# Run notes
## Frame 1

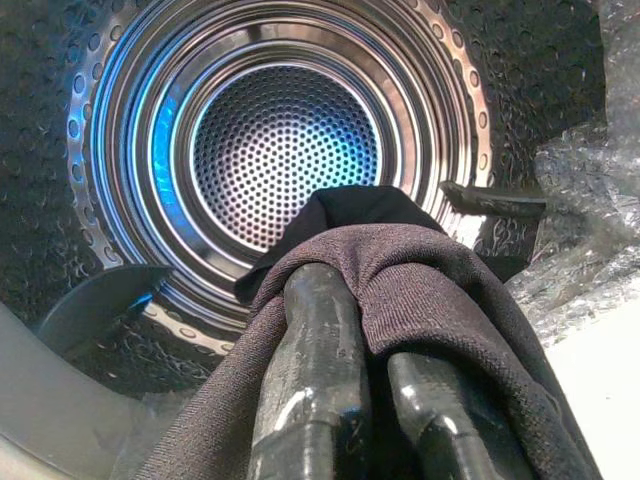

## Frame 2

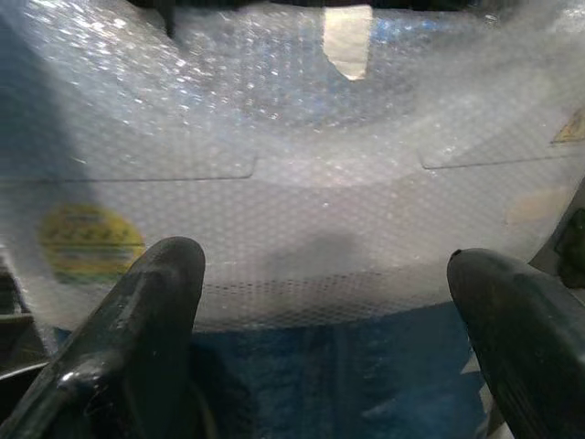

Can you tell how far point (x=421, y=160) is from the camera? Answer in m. 0.318 m
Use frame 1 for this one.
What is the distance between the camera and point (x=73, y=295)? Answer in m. 0.354 m
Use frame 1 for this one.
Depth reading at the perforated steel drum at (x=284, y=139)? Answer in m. 0.709 m
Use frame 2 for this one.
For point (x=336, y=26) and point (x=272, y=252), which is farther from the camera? Point (x=272, y=252)
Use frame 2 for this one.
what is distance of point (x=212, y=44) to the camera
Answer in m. 0.247 m
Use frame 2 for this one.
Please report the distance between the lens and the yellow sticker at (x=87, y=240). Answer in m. 0.299 m
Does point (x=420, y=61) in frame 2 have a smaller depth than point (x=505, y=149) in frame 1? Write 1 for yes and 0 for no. 1
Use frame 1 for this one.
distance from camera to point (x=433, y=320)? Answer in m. 0.061 m
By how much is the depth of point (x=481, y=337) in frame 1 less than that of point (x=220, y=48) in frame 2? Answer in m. 0.188 m
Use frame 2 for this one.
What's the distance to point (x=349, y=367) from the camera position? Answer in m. 0.437 m
